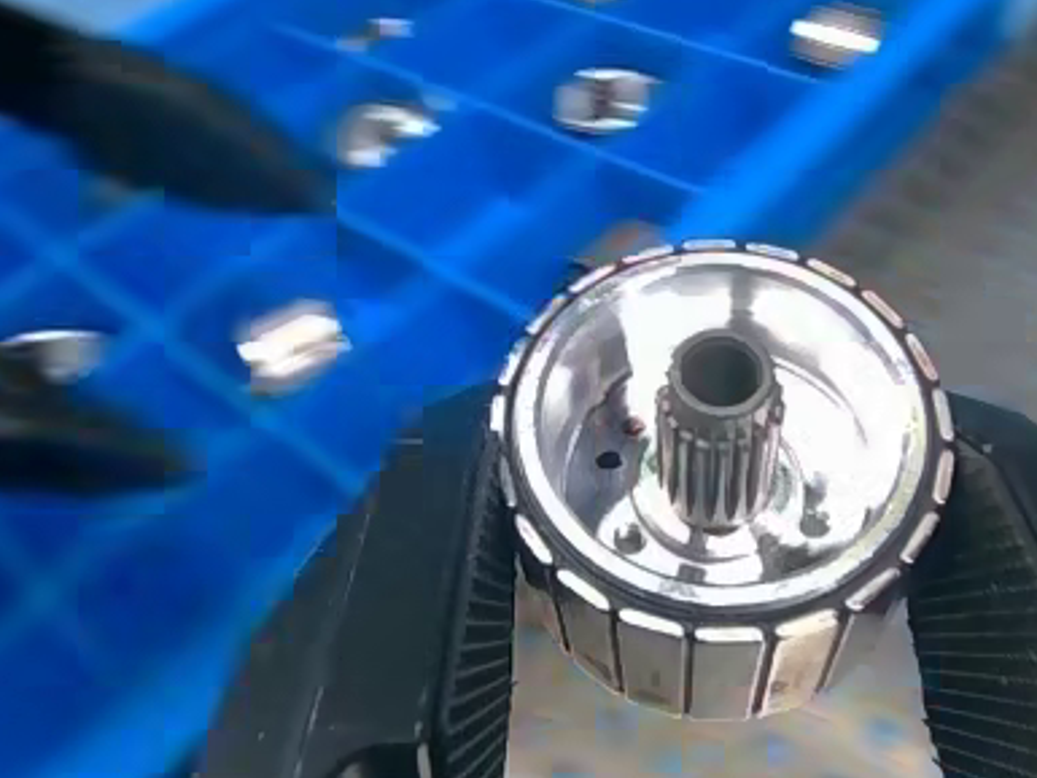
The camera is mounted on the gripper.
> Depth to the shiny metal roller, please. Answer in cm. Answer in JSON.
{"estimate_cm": 7.9}
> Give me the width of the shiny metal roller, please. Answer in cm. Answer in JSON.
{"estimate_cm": 3.5}
